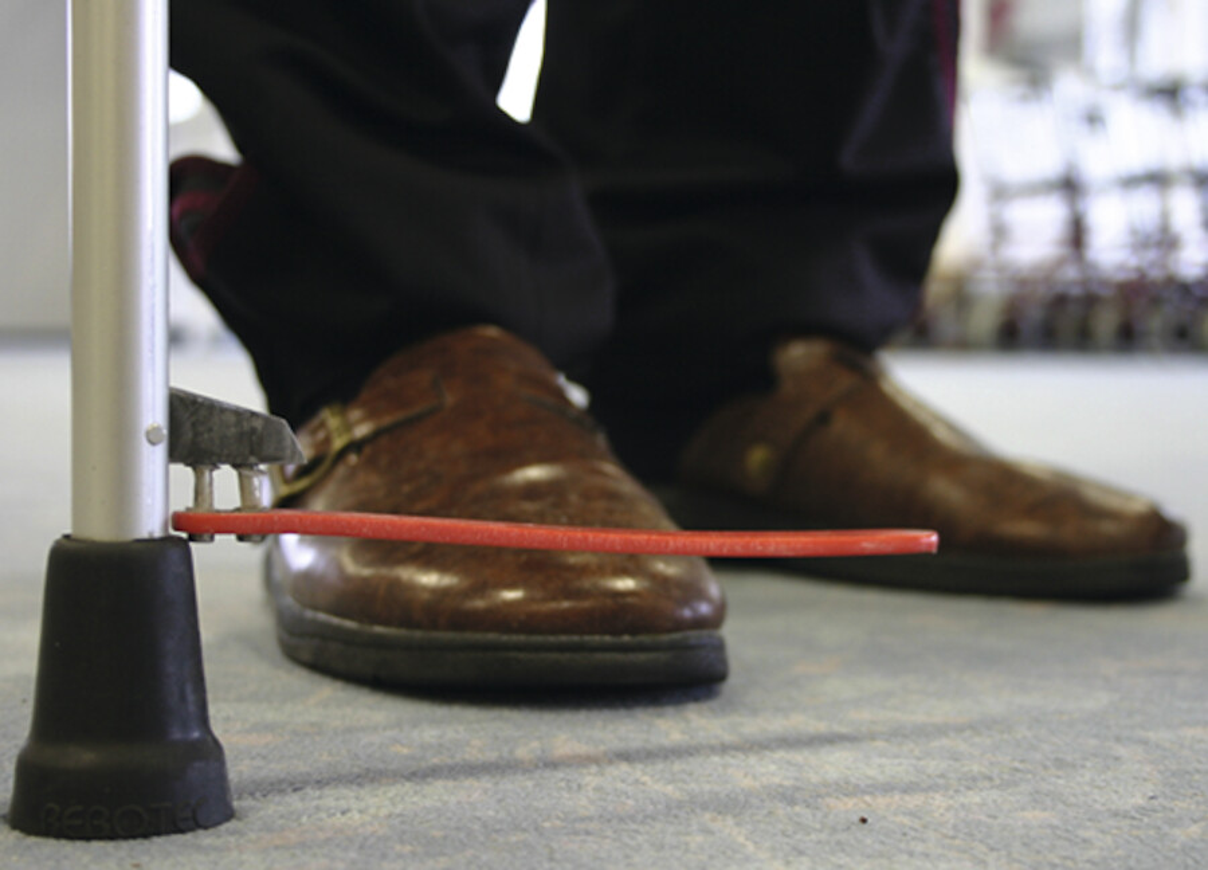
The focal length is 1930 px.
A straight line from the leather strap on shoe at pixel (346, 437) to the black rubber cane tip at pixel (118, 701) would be 19.8cm long.
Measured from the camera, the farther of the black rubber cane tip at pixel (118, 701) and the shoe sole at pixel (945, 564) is the shoe sole.
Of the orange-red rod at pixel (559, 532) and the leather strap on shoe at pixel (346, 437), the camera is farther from the leather strap on shoe.
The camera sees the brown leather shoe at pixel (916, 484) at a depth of 71.7cm.
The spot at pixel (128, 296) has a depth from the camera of 38.5cm.
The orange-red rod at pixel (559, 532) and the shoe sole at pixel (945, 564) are 31.9cm apart.
